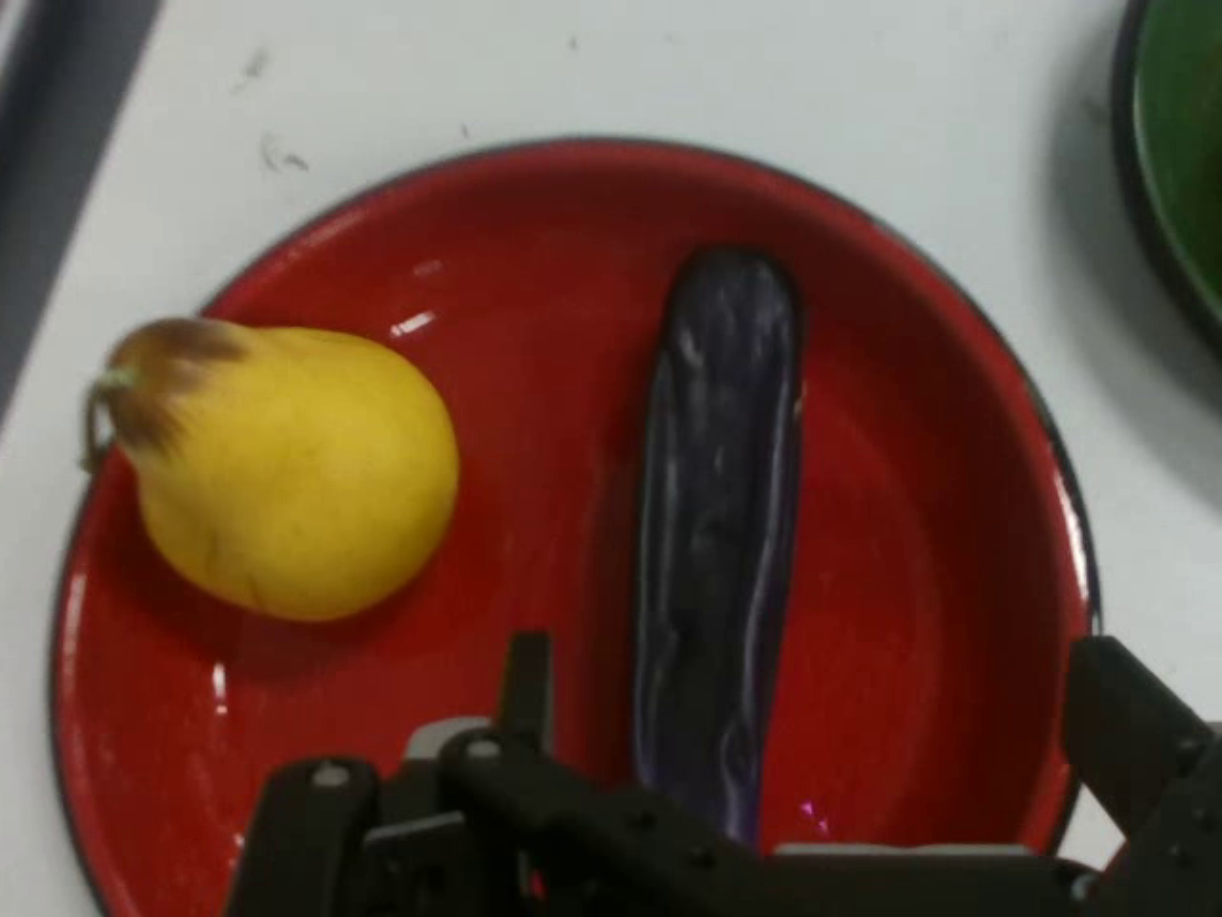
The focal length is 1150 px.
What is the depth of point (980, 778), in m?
0.259
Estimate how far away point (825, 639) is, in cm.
28.3
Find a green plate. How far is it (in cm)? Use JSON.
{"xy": [1169, 52], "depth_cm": 29.8}
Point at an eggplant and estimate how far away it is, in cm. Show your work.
Position in the image: (722, 428)
Endpoints: (638, 536), (790, 550)
Size in the image = sqrt((790 - 638)^2 + (550 - 536)^2) = 153 px
Actual size: about 3.4 cm
Distance = focal length * actual size / size in the image = 1150 * 3.4 / 153 = 25.6 cm
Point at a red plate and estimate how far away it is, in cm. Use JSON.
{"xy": [516, 268], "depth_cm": 31.9}
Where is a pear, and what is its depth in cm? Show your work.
Position in the image: (291, 449)
Endpoints: (256, 610), (282, 329)
Size in the image = sqrt((282 - 256)^2 + (610 - 329)^2) = 282 px
Actual size: about 6.4 cm
Distance = focal length * actual size / size in the image = 1150 * 6.4 / 282 = 26.1 cm
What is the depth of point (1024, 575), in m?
0.266
